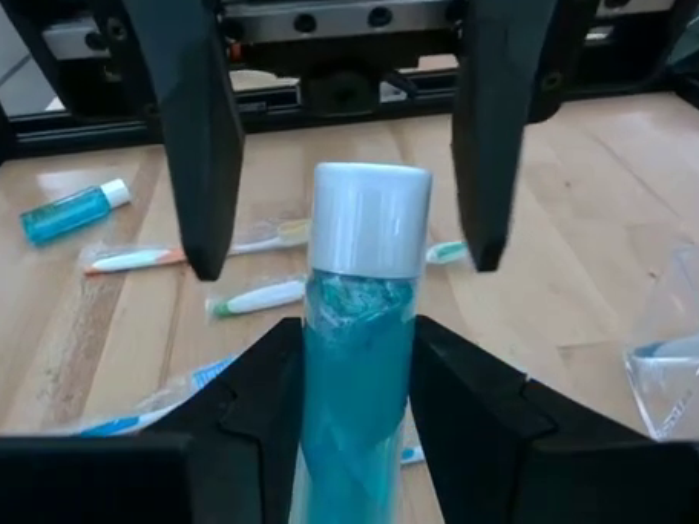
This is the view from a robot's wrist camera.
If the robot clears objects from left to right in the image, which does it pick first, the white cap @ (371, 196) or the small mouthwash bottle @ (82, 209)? The small mouthwash bottle
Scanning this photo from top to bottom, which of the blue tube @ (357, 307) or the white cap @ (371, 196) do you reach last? The blue tube
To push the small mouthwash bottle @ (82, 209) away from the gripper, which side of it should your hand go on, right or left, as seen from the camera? Right
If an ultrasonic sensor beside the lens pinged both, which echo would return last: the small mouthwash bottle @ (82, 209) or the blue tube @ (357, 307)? The small mouthwash bottle
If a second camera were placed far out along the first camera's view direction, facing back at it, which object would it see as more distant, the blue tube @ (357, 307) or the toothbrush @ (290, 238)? The blue tube
